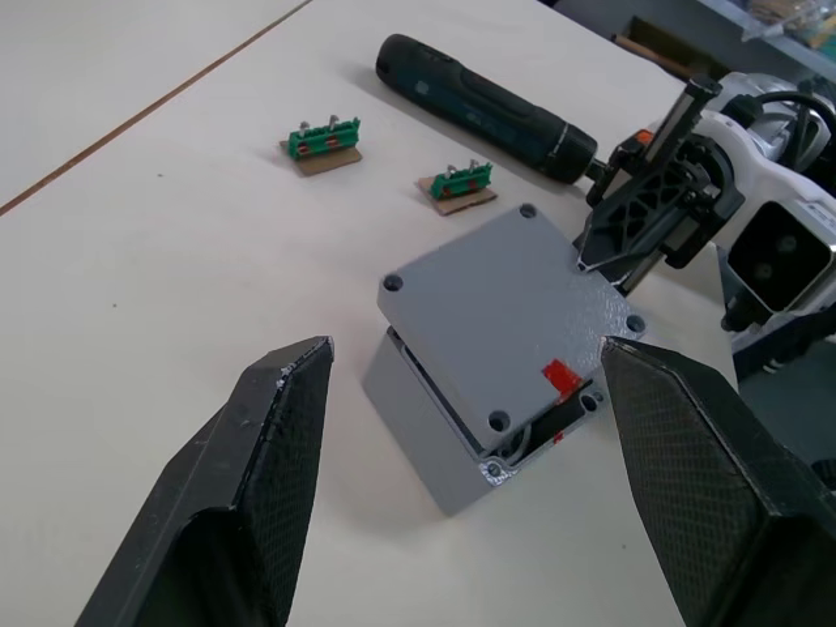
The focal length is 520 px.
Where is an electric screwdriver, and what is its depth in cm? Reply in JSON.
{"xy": [416, 71], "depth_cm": 35.4}
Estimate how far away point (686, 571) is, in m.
0.067
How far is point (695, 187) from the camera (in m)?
0.226
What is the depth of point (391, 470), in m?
0.210
